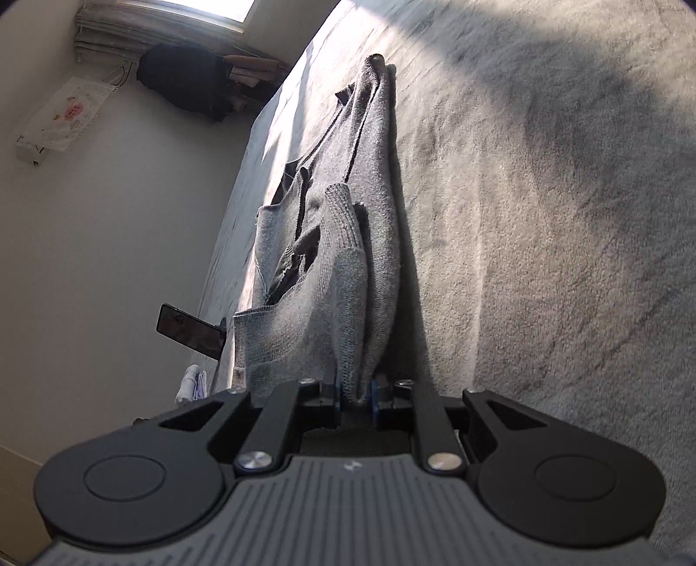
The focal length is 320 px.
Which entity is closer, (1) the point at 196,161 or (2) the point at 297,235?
(2) the point at 297,235

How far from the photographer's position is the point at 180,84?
1990mm

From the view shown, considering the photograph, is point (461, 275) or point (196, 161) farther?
point (196, 161)

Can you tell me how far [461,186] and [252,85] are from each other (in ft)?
9.02

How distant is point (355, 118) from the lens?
0.29m

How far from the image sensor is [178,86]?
6.566ft

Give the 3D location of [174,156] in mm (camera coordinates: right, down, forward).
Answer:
(-1343, -1001, 2053)

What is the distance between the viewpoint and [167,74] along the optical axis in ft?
6.26

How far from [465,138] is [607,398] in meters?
0.15

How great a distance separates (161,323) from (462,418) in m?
0.71

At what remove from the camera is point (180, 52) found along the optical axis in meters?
1.83

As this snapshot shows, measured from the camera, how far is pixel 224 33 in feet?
6.27

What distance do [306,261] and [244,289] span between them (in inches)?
12.39

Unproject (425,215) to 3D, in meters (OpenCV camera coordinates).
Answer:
(0.043, -0.042, 0.179)

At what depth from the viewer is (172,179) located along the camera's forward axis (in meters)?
2.00

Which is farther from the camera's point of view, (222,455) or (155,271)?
(155,271)

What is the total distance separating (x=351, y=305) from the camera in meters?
0.15

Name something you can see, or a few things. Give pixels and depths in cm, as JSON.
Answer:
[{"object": "phone", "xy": [192, 331], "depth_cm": 64.0}]
